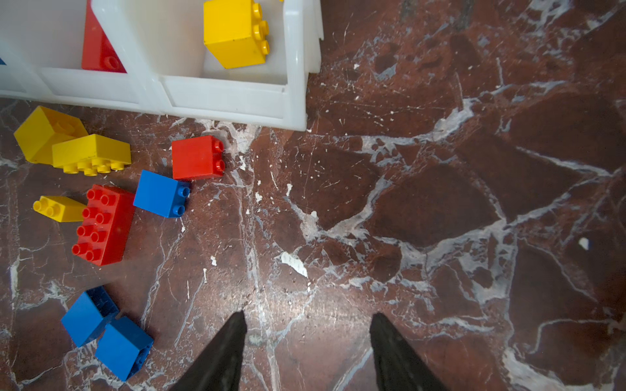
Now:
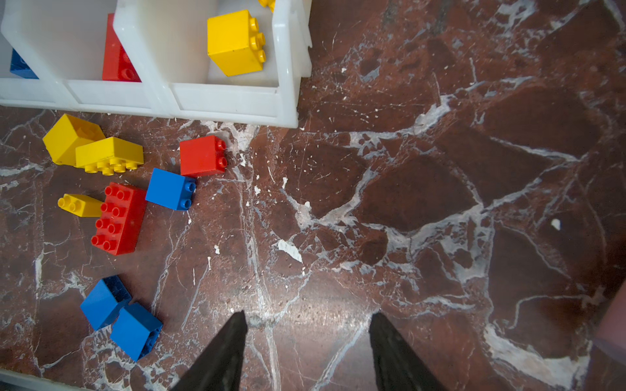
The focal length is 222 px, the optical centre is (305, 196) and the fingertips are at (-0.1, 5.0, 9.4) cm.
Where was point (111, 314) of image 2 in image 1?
[97, 329]
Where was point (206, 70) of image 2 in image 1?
[201, 61]
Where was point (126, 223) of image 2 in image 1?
[111, 231]
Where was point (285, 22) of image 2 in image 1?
[299, 10]
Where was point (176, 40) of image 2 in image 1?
[168, 26]
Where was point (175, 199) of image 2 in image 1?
[167, 205]
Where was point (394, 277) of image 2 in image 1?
[408, 296]
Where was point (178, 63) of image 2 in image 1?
[169, 52]
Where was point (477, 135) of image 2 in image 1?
[502, 143]
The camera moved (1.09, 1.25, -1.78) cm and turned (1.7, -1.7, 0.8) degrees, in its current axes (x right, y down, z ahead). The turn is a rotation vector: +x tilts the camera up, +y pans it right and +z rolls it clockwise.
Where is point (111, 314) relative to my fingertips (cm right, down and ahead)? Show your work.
In image 1: (97, 329)
Lens distortion: small
Without the rotation = (97, 329) rotated by (-1.7, 1.7, -0.8) degrees = (107, 337)
Disparity in y = 337 - 314 = 23 px
Pixels from centre = 337 - 196 = 141 px
Depth = (focal length × move down - pixels from centre × move ahead) / disparity = (222 × 1.25 - 141 × (-1.78)) / 23 = (277.5 - (-250.98)) / 23 = 528.48 / 23 = 23.0 cm
Right of the camera ≈ -20.2 cm
Down from the camera ≈ 11.6 cm
Offset = (right, down, depth) - fingertips = (-20.2, 11.6, 23.0) - (-0.1, 5.0, 9.4) = (-20.1, 6.6, 13.6) cm
Would closing now pinch that exact spot? no
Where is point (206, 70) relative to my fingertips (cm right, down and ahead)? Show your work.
In image 1: (201, 61)
Lens distortion: small
Without the rotation = (201, 61) rotated by (-1.7, 1.7, -0.8) degrees = (209, 73)
Disparity in x = 209 - 206 = 3 px, too small to triangulate
Depth by eye ≈ 22.6 cm
Right of the camera ≈ -10.1 cm
Down from the camera ≈ -12.1 cm
Offset = (right, down, depth) - fingertips = (-10.1, -12.1, 22.6) - (-0.1, 5.0, 9.4) = (-10.0, -17.1, 13.2) cm
Would closing now pinch that exact spot? no
